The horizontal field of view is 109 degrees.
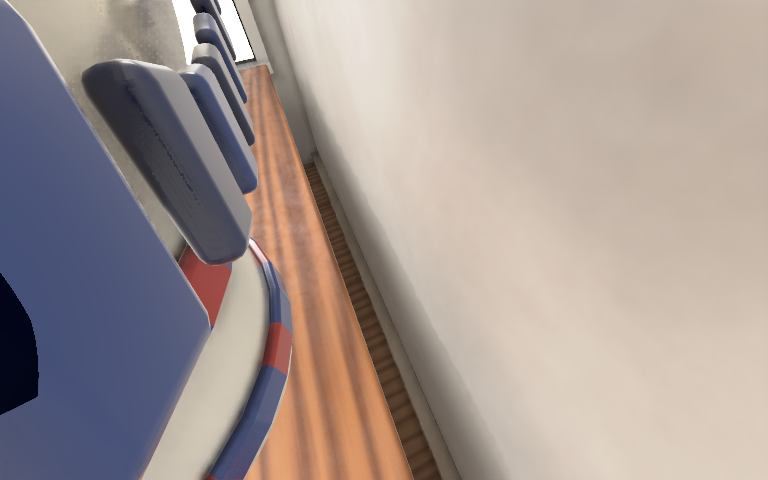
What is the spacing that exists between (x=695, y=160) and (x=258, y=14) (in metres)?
2.10

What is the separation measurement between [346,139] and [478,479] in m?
1.00

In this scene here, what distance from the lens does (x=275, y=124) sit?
103.8 cm

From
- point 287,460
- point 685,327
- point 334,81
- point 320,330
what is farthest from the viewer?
point 334,81

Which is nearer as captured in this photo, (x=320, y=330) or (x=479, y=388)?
(x=479, y=388)

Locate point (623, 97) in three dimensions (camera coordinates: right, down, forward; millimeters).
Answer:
(110, -65, 127)

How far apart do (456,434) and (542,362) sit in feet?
2.25

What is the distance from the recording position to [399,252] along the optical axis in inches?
26.82

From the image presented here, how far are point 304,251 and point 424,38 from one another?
0.50 meters

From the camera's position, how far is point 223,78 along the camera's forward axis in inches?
3.36

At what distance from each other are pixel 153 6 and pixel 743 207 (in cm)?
23.9

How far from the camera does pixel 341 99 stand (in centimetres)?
71.4

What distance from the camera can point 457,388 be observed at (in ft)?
1.96

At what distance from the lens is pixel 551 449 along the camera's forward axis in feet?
0.98

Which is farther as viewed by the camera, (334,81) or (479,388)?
(334,81)

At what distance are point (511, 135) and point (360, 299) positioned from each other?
1.42 metres

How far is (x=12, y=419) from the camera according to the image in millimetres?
11

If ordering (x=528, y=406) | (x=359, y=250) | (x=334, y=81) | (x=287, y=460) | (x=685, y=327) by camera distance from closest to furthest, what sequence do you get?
(x=685, y=327), (x=528, y=406), (x=287, y=460), (x=334, y=81), (x=359, y=250)

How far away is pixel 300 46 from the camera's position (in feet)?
3.66

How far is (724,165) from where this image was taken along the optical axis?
10.4cm

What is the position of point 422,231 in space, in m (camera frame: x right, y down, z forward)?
(0.064, -0.014, 0.461)

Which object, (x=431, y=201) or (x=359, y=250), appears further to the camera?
(x=359, y=250)

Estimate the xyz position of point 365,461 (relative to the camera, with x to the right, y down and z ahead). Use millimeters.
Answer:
(-27, 323, 403)
